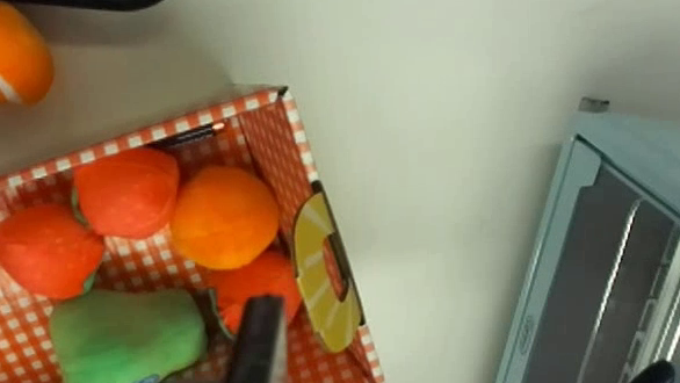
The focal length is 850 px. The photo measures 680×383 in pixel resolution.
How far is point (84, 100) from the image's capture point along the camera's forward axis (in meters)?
0.46

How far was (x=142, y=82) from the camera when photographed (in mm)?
461

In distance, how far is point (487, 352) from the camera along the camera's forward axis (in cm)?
58.5

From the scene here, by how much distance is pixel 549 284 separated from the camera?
19.84 inches

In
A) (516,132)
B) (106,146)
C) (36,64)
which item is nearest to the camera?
(106,146)

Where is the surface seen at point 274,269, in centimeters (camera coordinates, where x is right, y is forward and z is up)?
(-3.6, 47.2, -4.4)

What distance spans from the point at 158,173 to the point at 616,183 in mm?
237

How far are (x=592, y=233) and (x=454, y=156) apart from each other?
0.10 m

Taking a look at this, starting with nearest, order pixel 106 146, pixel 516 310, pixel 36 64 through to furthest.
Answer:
pixel 106 146, pixel 36 64, pixel 516 310

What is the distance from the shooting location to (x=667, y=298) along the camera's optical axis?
0.43 m

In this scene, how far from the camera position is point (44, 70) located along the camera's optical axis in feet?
1.35

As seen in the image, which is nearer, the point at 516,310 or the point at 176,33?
the point at 176,33

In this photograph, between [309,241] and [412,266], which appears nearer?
[309,241]

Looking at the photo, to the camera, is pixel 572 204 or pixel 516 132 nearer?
pixel 572 204

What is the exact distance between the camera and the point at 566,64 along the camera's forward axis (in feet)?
1.67

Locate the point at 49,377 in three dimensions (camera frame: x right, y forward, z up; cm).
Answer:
(-17.5, 51.1, -11.2)

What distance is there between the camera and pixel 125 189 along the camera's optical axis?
0.42 metres

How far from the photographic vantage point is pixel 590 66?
0.51 metres

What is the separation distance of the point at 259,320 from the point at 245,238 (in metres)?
0.31

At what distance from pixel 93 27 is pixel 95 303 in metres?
0.15

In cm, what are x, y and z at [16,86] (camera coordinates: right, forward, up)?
(-15.2, 40.4, 4.9)

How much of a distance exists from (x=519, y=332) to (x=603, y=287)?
8.5 cm

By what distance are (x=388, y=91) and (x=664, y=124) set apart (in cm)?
16.0
